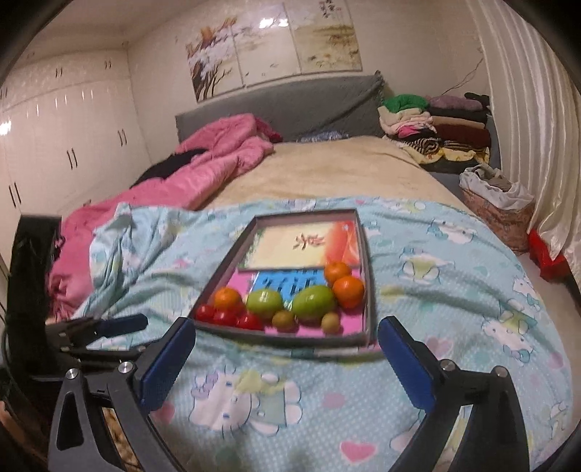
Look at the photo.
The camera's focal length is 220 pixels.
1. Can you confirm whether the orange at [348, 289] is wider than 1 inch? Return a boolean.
true
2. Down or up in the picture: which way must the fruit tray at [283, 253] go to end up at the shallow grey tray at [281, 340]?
down
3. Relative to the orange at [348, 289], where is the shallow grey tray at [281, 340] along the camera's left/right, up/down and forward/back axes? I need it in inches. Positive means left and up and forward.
[3.0, -2.0, -1.1]
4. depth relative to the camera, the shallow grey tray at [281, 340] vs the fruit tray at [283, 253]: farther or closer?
closer
